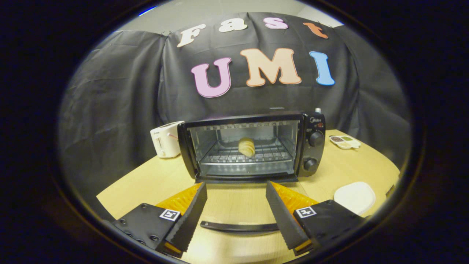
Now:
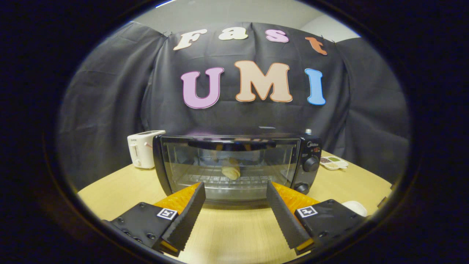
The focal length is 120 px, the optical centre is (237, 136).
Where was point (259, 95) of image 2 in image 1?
[268, 79]
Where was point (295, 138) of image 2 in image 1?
[298, 114]
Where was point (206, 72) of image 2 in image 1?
[215, 63]
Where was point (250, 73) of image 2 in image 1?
[257, 59]
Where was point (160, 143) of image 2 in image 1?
[184, 129]
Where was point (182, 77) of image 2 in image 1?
[192, 70]
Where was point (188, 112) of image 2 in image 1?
[203, 101]
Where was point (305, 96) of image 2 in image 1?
[314, 77]
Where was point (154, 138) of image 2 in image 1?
[178, 125]
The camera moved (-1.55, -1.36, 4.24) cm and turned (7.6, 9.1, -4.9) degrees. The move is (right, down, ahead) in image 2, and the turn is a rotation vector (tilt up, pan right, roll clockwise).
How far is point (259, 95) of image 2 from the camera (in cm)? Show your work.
Match in image 1: (268, 79)
Lens distortion: too large to triangulate
Depth ≈ 67.0 cm
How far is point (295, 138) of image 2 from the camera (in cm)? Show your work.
Match in image 1: (298, 114)
Lens distortion: too large to triangulate
Depth ≈ 20.7 cm
